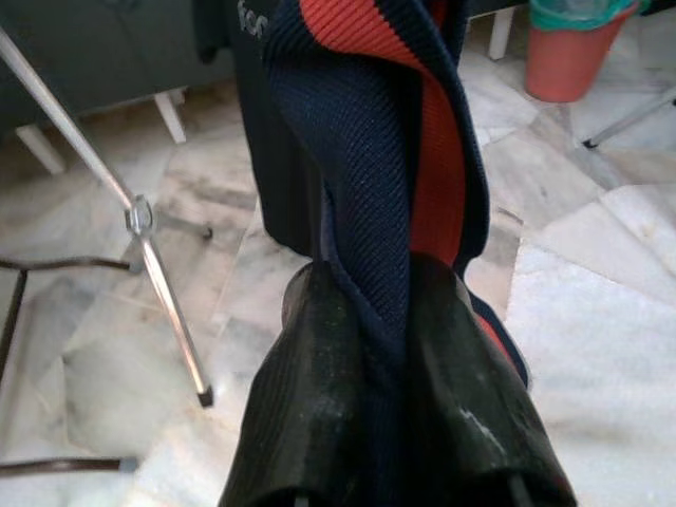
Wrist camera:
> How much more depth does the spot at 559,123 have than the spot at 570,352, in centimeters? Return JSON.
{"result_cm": 39.7}
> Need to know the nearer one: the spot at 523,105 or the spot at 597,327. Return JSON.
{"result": "spot at 597,327"}
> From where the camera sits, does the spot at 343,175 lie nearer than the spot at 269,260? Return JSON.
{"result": true}
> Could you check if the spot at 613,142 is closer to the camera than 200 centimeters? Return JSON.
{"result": true}
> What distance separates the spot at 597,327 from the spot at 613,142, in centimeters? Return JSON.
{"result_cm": 57.0}
